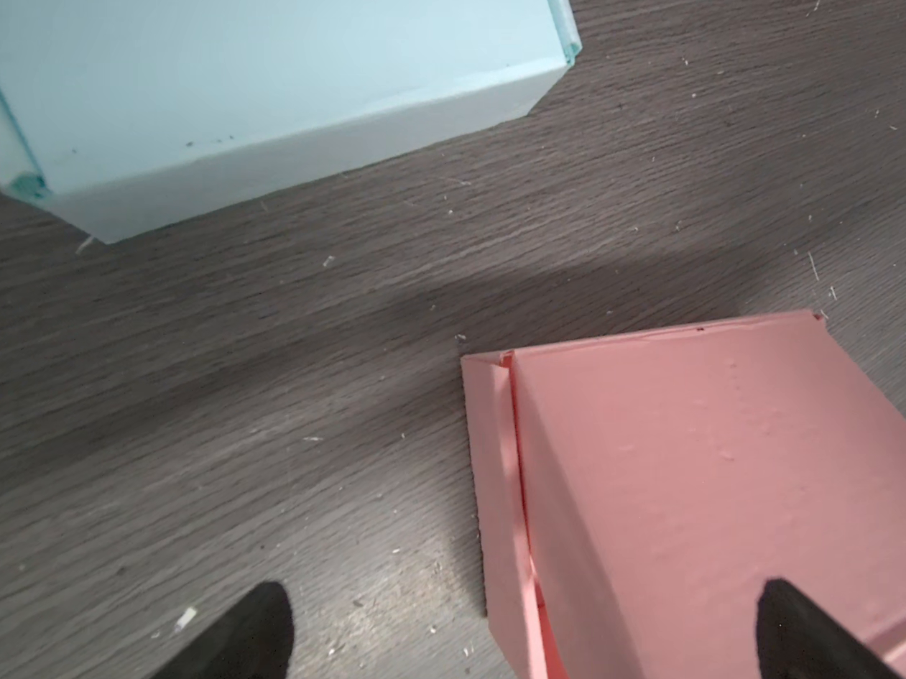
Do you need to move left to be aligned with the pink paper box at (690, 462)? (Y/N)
N
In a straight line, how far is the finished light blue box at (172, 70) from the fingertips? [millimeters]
136 millimeters
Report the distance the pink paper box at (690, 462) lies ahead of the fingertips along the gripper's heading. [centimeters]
4.8 centimeters
